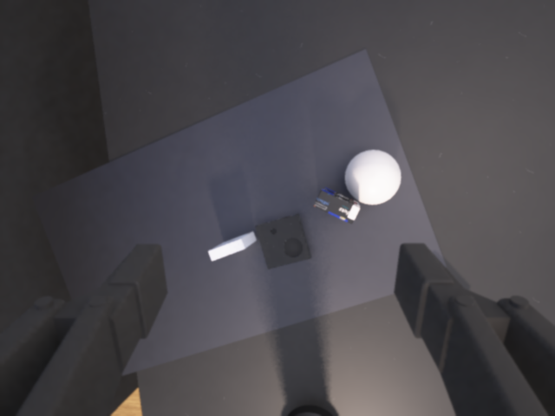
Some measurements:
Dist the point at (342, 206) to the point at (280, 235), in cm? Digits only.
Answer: 12.1
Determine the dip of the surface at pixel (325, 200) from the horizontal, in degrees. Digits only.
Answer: 0
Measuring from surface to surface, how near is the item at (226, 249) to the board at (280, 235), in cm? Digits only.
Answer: 0.7
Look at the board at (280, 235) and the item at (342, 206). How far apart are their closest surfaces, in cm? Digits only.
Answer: 3.4
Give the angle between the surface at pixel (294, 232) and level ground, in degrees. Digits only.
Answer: 0
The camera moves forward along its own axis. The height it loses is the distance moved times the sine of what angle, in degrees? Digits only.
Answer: 78
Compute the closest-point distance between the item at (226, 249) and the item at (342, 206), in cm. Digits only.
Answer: 10.7
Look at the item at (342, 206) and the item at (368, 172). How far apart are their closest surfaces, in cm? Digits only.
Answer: 0.5
